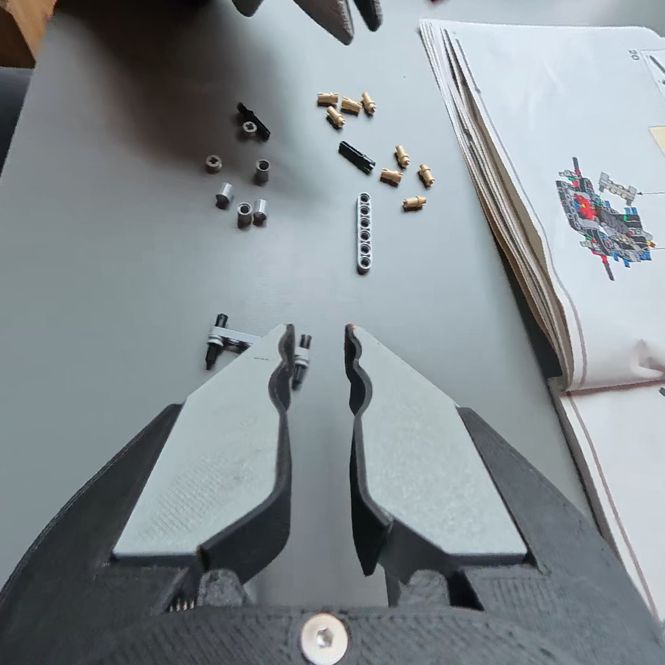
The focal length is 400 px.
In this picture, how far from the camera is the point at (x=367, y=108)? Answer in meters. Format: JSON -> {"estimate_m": 0.252}
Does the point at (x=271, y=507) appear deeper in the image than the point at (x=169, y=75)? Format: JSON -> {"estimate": false}
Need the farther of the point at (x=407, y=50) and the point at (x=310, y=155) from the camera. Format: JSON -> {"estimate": "point at (x=407, y=50)"}
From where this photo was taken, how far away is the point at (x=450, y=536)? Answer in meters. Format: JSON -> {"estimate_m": 0.064}
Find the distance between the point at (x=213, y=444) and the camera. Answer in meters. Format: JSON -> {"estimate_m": 0.082}
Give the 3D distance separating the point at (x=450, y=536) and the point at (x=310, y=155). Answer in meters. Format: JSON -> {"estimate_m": 0.220}
